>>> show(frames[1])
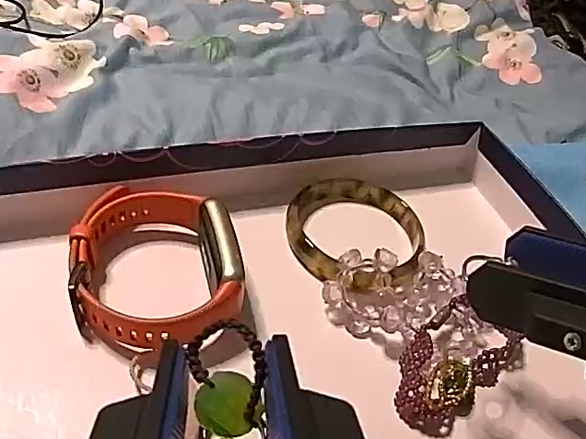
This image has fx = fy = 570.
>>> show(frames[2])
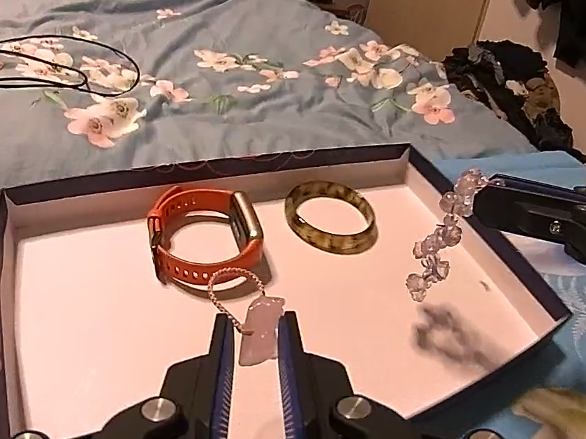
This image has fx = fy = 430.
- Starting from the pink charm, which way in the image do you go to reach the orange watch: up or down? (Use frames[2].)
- Up.
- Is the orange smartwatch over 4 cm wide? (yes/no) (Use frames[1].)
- Yes.
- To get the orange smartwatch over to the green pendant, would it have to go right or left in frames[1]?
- Right.
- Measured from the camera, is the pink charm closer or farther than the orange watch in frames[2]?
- Closer.
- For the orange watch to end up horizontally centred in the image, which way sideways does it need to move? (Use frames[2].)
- Right.
